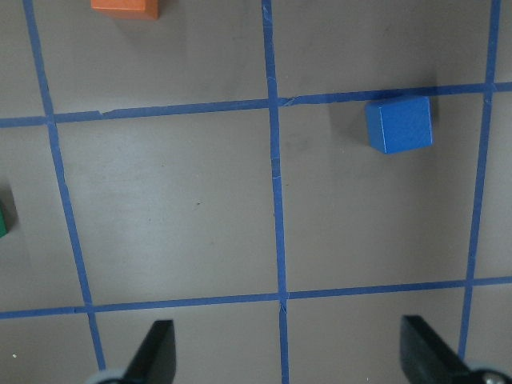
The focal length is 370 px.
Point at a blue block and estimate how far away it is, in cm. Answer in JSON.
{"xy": [398, 122], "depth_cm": 36.4}
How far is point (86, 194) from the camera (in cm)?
43.1
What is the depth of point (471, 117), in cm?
41.3
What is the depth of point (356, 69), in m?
0.40
